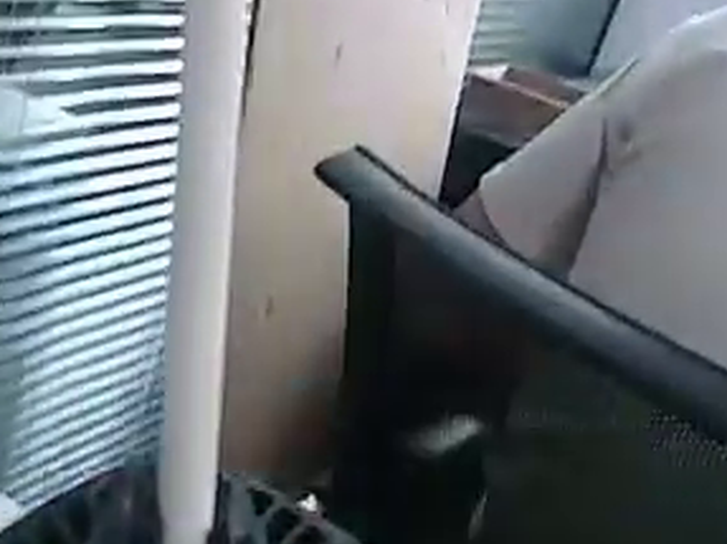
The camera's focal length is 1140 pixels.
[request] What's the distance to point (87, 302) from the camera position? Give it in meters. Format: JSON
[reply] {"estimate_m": 0.974}
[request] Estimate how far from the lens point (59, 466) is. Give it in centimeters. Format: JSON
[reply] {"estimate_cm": 101.3}
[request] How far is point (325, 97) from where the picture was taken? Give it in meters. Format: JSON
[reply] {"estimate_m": 1.026}
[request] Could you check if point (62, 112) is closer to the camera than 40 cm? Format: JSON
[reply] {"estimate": false}
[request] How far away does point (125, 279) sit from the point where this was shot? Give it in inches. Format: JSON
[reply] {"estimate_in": 39.4}
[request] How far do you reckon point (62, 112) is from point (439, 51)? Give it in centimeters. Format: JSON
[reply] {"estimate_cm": 43.0}
